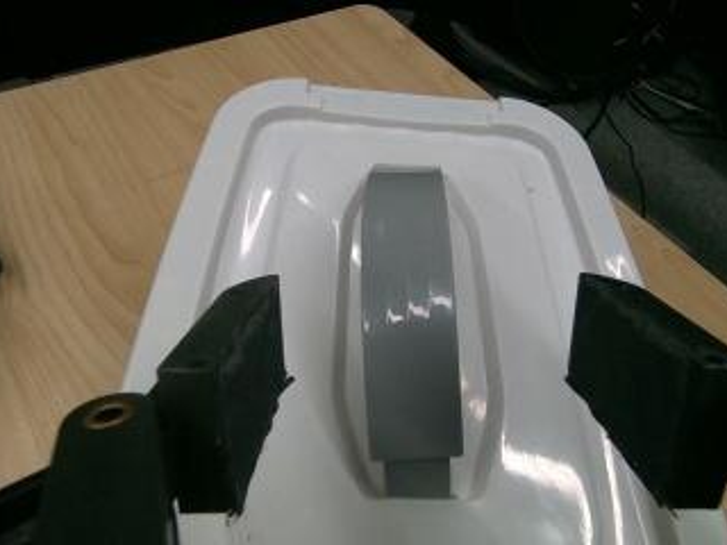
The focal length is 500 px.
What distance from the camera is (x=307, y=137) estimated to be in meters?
0.232

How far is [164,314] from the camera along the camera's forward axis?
163 millimetres

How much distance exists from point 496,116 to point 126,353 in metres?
0.241

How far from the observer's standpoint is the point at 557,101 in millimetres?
1551

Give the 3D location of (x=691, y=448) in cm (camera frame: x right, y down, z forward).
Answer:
(4.7, 2.5, 6.8)

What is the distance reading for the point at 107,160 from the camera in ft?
1.235

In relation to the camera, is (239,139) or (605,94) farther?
(605,94)

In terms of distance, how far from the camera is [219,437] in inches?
2.68

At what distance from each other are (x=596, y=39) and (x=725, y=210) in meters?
0.605

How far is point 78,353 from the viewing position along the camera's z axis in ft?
0.941

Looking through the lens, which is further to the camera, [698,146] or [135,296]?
[698,146]

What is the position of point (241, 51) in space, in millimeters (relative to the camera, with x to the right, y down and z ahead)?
(-114, -209, 471)

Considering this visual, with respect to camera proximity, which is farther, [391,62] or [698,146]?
[698,146]

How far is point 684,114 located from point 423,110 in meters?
1.739

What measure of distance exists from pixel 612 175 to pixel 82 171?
1.375m

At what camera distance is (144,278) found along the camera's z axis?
1.046 ft

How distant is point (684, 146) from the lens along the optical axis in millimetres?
1473

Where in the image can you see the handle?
[412, 330]
